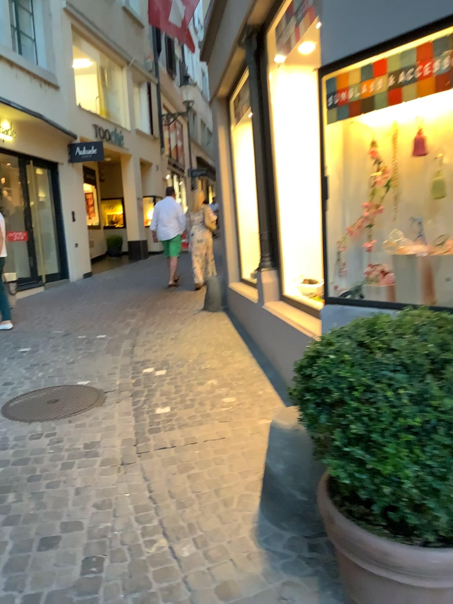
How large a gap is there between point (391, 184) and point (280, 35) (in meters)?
2.44

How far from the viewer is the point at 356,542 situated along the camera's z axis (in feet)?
4.42

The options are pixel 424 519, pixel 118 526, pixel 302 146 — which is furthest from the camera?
pixel 302 146

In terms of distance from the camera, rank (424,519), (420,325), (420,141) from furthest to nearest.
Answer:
(420,141), (420,325), (424,519)

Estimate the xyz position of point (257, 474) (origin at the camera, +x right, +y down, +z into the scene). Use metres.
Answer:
(0.16, 0.91, 2.56)

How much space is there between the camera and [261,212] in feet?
14.5

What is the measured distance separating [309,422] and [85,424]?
7.53ft

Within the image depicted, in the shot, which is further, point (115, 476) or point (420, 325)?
point (115, 476)

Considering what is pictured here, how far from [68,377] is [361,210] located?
299 centimetres

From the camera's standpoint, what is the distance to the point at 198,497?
93.6 inches

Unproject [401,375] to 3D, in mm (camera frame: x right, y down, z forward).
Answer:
(435, 197, 1241)

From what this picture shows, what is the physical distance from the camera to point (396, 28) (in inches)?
70.3

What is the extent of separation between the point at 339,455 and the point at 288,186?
3485 mm

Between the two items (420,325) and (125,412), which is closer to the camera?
(420,325)

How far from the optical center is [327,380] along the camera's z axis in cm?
134

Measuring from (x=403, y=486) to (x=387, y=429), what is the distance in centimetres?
13

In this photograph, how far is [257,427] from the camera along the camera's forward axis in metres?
3.10

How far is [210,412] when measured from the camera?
3.37m

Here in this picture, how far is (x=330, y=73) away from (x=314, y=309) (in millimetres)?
1864

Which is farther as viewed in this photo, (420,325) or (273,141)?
(273,141)

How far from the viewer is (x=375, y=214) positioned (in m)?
2.10

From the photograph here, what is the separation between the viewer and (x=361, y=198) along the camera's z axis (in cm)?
215

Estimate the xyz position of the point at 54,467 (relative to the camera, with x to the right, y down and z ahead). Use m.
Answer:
(-0.93, 0.93, 2.72)
